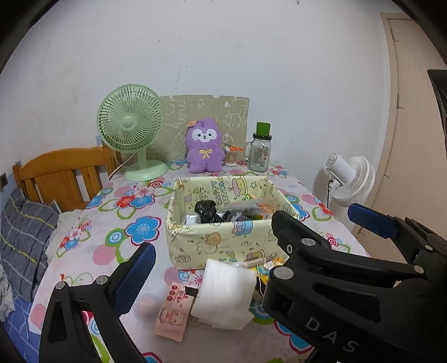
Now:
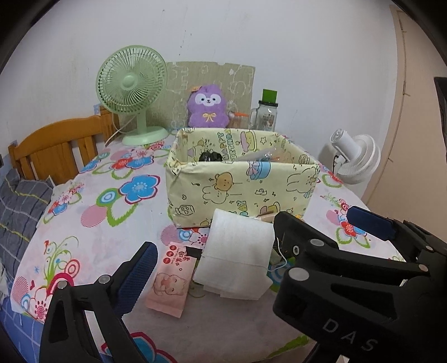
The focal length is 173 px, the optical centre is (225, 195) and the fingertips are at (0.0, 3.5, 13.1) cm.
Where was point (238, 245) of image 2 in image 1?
[225, 290]
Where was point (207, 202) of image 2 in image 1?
[201, 253]
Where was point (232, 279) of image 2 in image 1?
[221, 314]
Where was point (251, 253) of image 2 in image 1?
[236, 295]
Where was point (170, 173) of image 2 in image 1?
[169, 234]
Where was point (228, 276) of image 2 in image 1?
[218, 312]
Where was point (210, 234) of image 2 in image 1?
[204, 278]
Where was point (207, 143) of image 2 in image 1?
[202, 191]
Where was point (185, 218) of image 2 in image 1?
[183, 264]
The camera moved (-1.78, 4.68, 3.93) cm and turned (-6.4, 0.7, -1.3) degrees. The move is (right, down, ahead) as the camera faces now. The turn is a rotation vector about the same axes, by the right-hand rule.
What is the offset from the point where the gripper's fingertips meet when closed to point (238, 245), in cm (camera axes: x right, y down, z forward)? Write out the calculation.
Same point in image 1: (225, 290)
Lens distortion: too large to triangulate
Depth ~ 17.1 cm
Right of the camera ~ 1.3 cm
Down from the camera ~ 5.2 cm
Offset = (right, down, depth) - fingertips = (1.3, 5.2, 17.1) - (0.0, 3.5, 13.1) = (1.3, 1.7, 4.0) cm
Is that point where the fingertips would close? no
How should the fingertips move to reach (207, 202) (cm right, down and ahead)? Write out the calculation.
Same point in image 1: (201, 253)
Lens distortion: too large to triangulate
Depth ~ 20.1 cm
Right of the camera = (x - centre x) * depth / focal length = (207 - 225) * 20.1 / 173 = -2.1 cm
Down from the camera = (y - centre y) * depth / focal length = (202 - 195) * 20.1 / 173 = 0.8 cm
Offset = (right, down, depth) - fingertips = (-2.1, 0.8, 20.1) - (0.0, 3.5, 13.1) = (-2.1, -2.7, 7.0) cm
Is that point where the fingertips would close? no
